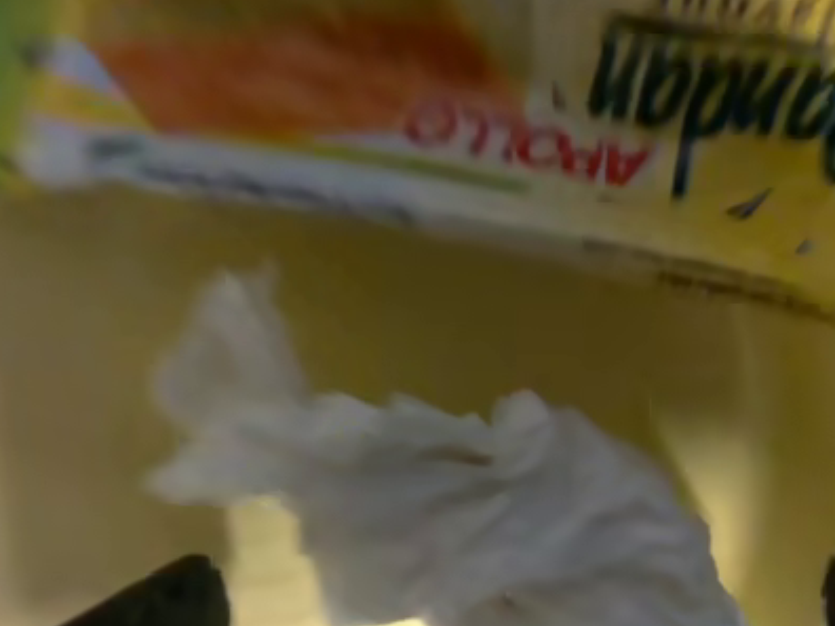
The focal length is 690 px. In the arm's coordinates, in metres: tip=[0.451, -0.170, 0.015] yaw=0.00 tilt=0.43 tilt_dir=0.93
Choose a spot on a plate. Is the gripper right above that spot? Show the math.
Plate: pixel (32, 388)
Spot straight below the gripper: (515, 589)
Offset right in the image ≈ -0.064 m
Offset up in the image ≈ 0.027 m
Image right, in the arm's axes = (cos(yaw), sin(yaw)) = (cos(0.00), sin(0.00)) = (1.000, 0.000)
Image up, in the arm's axes = (-sin(yaw), cos(yaw)) = (0.000, 1.000)
Move = offset right × image right + offset up × image up = -0.064 × (1.000, 0.000) + 0.027 × (0.000, 1.000) = (-0.064, 0.027) m
New position = tip + move = (0.451, -0.170) + (-0.064, 0.027) = (0.387, -0.143) m
Length of the move = √((-0.064)² + 0.027²) = 0.069 m
Lined up (within 0.02 m)? 0.069 ≥ 0.02, so no
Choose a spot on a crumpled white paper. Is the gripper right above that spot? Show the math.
Crumpled white paper: pixel (473, 519)
Spot straight below the gripper: (515, 589)
Offset right in the image ≈ -0.007 m
Offset up in the image ≈ 0.014 m
Image right, in the arm's axes = (cos(yaw), sin(yaw)) = (cos(0.00), sin(0.00)) = (1.000, 0.000)
Image up, in the arm's axes = (-sin(yaw), cos(yaw)) = (0.000, 1.000)
Move = offset right × image right + offset up × image up = -0.007 × (1.000, 0.000) + 0.014 × (0.000, 1.000) = (-0.007, 0.014) m
New position = tip + move = (0.451, -0.170) + (-0.007, 0.014) = (0.444, -0.156) m
Length of the move = √((-0.007)² + 0.014²) = 0.016 m
Lined up (within 0.02 m)? 0.016 < 0.02, so yes
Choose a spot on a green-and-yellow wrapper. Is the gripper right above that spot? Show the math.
Green-and-yellow wrapper: pixel (517, 112)
Spot straight below the gripper: (515, 589)
Offset right in the image ≈ 0.000 m
Offset up in the image ≈ 0.064 m
Image right, in the arm's axes = (cos(yaw), sin(yaw)) = (cos(0.00), sin(0.00)) = (1.000, 0.000)
Image up, in the arm's axes = (-sin(yaw), cos(yaw)) = (0.000, 1.000)
Move = offset right × image right + offset up × image up = 0.000 × (1.000, 0.000) + 0.064 × (0.000, 1.000) = (0.000, 0.064) m
New position = tip + move = (0.451, -0.170) + (0.000, 0.064) = (0.451, -0.106) m
Length of the move = √(0.000² + 0.064²) = 0.064 m
Lined up (within 0.02 m)? 0.064 ≥ 0.02, so no
